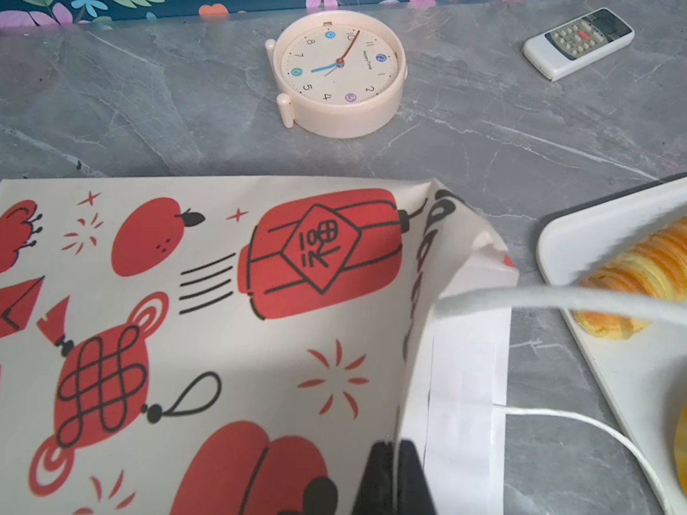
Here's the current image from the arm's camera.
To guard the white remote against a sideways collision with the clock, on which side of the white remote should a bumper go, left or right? Left
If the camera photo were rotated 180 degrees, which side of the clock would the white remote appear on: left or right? Left
